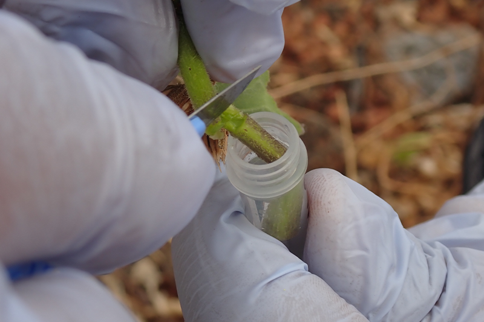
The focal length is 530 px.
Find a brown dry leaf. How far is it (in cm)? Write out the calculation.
Pixel: (188, 109)
Endpoints: (170, 85), (224, 162)
Size in the image = √((224 - 170)² + (162 - 85)²) = 94 px
Real size ≈ 1.6 cm
Distance = focal length · real size / size in the image = 530 · 1.6 / 94 = 9.0 cm
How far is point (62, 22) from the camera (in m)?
0.079
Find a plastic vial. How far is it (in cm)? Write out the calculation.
Pixel: (272, 180)
Endpoints: (260, 112), (288, 246)
Size in the image = √((288 - 260)² + (246 - 112)²) = 137 px
Real size ≈ 2.3 cm
Distance = focal length · real size / size in the image = 530 · 2.3 / 137 = 8.9 cm
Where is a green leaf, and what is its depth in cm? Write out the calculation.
Pixel: (259, 99)
Endpoints: (216, 83), (304, 129)
Size in the image = √((304 - 216)² + (129 - 83)²) = 99 px
Real size ≈ 1.8 cm
Distance = focal length · real size / size in the image = 530 · 1.8 / 99 = 9.6 cm
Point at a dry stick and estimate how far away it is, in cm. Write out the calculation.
Pixel: (376, 67)
Endpoints: (271, 93), (480, 42)
Size in the image = √((480 - 271)² + (93 - 42)²) = 215 px
Real size ≈ 8.0 cm
Distance = focal length · real size / size in the image = 530 · 8.0 / 215 = 19.7 cm
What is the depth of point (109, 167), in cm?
6.1
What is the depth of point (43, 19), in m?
0.078
